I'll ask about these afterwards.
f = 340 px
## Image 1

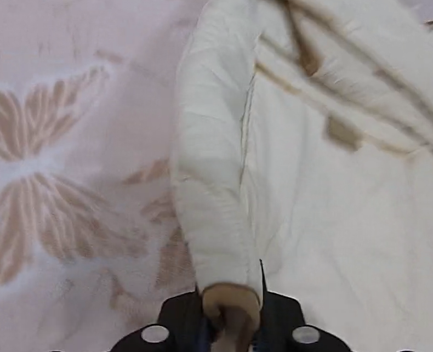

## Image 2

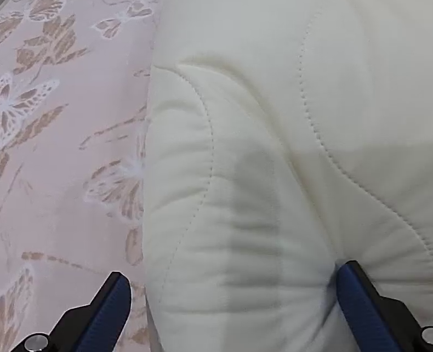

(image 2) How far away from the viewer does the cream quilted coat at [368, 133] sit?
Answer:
It's 98mm away.
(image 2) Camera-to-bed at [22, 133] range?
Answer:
I'd say 256mm.
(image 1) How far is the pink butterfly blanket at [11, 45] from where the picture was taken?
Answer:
The depth is 164mm.
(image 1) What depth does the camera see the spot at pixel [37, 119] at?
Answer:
Maybe 156mm.
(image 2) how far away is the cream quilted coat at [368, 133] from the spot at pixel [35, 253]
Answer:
It's about 201mm.
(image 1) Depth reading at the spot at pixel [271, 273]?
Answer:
It's about 170mm away.
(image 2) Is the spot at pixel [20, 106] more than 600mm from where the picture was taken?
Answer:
Nope
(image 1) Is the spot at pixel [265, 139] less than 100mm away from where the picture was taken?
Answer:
Nope
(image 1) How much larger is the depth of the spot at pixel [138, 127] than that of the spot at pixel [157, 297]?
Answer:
It's 33mm farther away.
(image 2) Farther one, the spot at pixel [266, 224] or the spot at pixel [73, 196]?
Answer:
The spot at pixel [73, 196] is further away.
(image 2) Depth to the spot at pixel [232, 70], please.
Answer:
The depth is 113mm.
